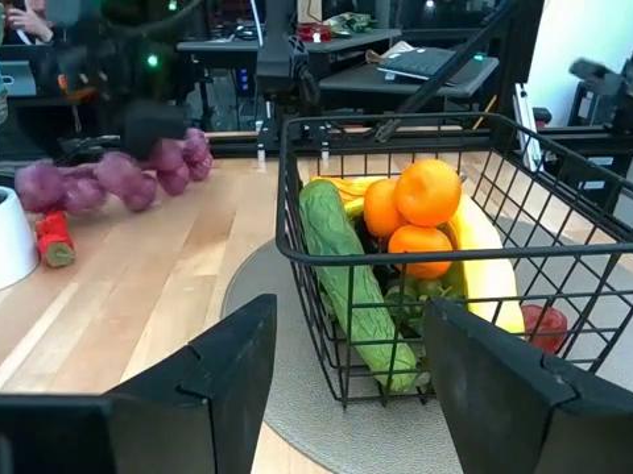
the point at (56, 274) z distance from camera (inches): 16
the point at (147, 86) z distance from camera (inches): 17
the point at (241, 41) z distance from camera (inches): 42
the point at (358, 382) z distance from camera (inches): 11
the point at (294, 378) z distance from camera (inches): 12
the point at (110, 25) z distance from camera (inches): 16
